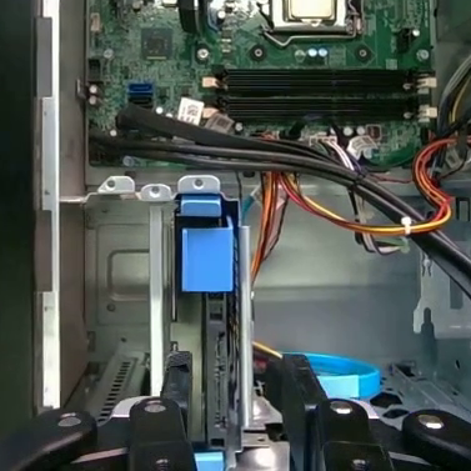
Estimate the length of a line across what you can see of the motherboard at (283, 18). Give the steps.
Actual size ~ 24.4 cm
Endpoints: (88, 18), (430, 18)
Size in pixels = 430 - 88 = 342 px
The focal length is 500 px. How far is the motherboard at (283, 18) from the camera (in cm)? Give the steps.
Depth = focal length * actual size / size in pixels = 500 * 24.4 / 342 = 35.7 cm
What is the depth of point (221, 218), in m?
0.210
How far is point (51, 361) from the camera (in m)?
0.191
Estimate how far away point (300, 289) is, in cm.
36.0
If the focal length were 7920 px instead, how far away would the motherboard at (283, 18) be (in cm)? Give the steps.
Depth = focal length * actual size / size in pixels = 7920 * 24.4 / 342 = 565.1 cm
